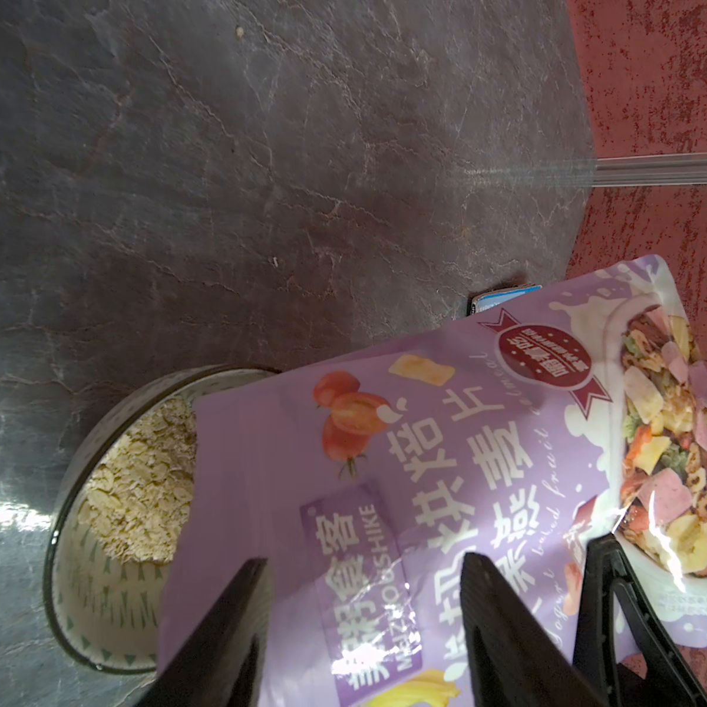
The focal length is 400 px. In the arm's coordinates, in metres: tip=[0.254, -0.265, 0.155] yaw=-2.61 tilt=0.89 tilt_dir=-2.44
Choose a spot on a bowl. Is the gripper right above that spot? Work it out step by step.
Bowl: at (92, 587)
Going straight down, the gripper lands at: (314, 537)
Error right in the image ≈ -0.035 m
Error up in the image ≈ -0.047 m
Image right, in the arm's axes = (cos(yaw), sin(yaw)) = (cos(-2.61), sin(-2.61)) = (-0.862, -0.507)
Image up, in the arm's axes = (-sin(yaw), cos(yaw)) = (0.507, -0.862)
Move = error right × image right + error up × image up = -0.035 × (-0.862, -0.507) + (-0.047) × (0.507, -0.862) = (0.006, 0.058) m
New position = tip + move = (0.254, -0.265) + (0.006, 0.058) = (0.260, -0.207) m
Distance to move = √(0.006² + 0.058²) = 0.058 m
Lined up (within 0.02 m)? 0.058 ≥ 0.02, so no
